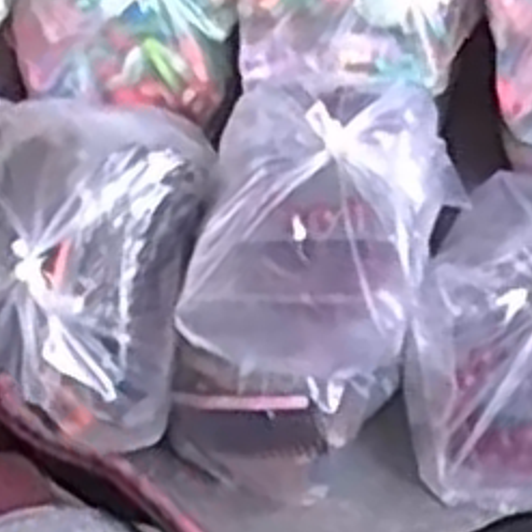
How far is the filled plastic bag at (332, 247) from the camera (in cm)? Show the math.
Endpoints: (324, 85), (324, 413)
Physical size ~ 17.0 cm
Size in the image = 413 - 85 = 328 px
Focal length ~ 1380 px
Distance = focal length * physical size / size in the image = 1380 * 17.0 / 328 = 71.5 cm
